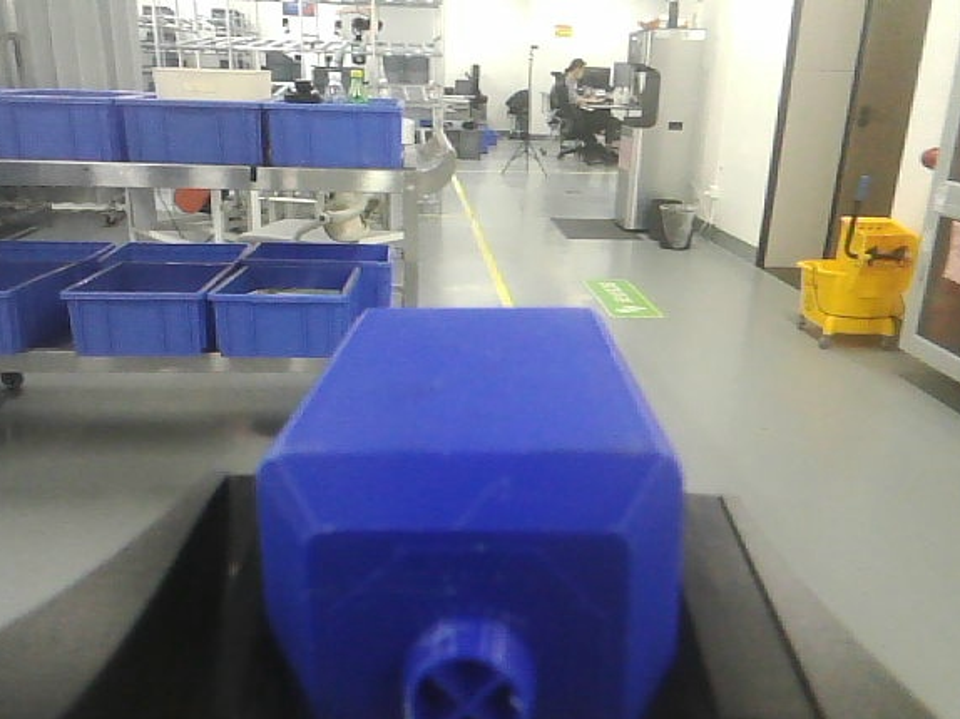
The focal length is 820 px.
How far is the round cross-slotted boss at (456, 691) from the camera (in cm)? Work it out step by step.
Actual size ~ 1.2 cm
Opposite edges: (405, 691), (534, 691)
Size in pixels = 534 - 405 = 129 px
Depth = focal length * actual size / size in pixels = 820 * 1.2 / 129 = 7.6 cm
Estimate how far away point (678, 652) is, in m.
0.084
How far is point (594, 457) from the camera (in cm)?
8.1
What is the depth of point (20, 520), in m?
2.046
